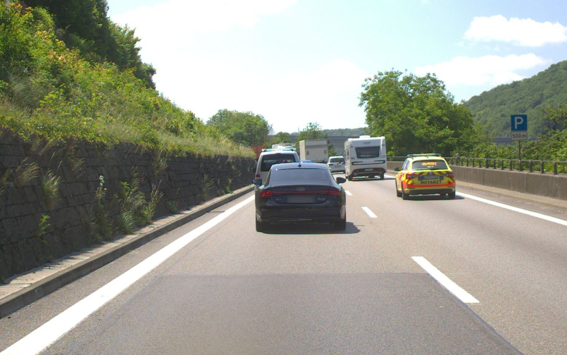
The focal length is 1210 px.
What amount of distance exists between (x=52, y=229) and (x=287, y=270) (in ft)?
10.5

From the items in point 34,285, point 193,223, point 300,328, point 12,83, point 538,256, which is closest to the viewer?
point 300,328

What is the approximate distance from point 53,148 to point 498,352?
10.2m

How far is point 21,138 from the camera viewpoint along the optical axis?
54.0ft

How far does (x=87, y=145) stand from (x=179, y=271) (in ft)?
17.1

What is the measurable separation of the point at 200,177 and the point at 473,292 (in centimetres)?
2487

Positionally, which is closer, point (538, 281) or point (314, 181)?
point (538, 281)

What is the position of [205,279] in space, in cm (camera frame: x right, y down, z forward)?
(-101, 129, 1552)

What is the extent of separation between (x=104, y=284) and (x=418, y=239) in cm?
924

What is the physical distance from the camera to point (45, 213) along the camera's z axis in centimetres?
1650

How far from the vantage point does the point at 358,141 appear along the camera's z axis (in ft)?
240

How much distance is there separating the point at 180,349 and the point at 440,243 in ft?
40.7

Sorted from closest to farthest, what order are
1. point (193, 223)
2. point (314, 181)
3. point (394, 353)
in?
point (394, 353) → point (314, 181) → point (193, 223)

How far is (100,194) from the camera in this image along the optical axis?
2091cm

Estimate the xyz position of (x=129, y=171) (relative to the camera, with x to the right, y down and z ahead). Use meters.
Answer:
(-3.16, -0.12, 24.81)

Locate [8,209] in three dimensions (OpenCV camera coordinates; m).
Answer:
(-3.28, 0.37, 14.43)

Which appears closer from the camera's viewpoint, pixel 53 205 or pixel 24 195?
pixel 24 195

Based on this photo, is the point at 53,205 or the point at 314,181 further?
the point at 314,181

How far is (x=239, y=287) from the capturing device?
1437 centimetres

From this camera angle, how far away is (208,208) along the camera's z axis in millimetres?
33849

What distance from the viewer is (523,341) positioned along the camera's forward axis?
1016 centimetres

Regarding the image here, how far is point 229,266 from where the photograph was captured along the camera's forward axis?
17303mm

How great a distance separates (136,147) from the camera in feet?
87.9
